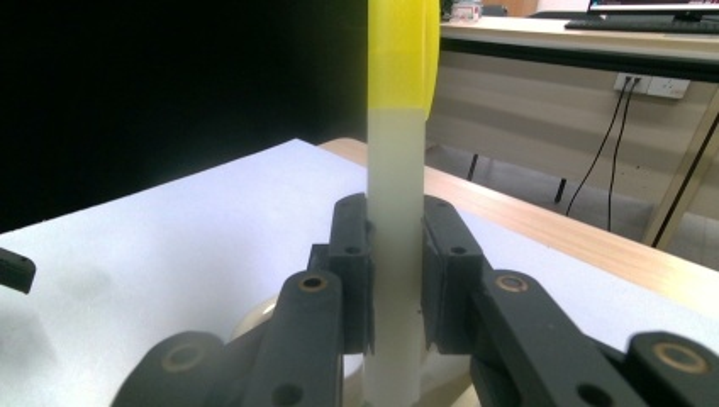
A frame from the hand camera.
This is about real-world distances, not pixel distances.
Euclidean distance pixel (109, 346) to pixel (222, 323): 3.0 inches
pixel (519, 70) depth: 50.8 inches
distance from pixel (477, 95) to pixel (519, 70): 7.2 inches
